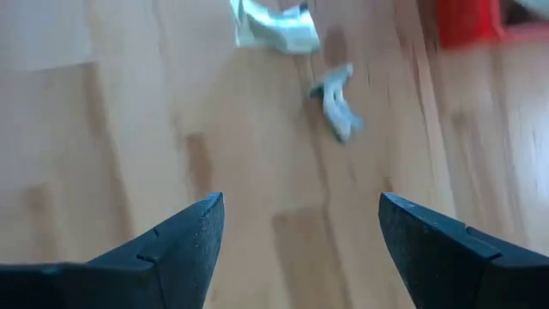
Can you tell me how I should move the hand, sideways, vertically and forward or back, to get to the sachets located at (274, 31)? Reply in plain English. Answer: Move 1 centimeter to the left, 7 centimeters up and 9 centimeters forward.
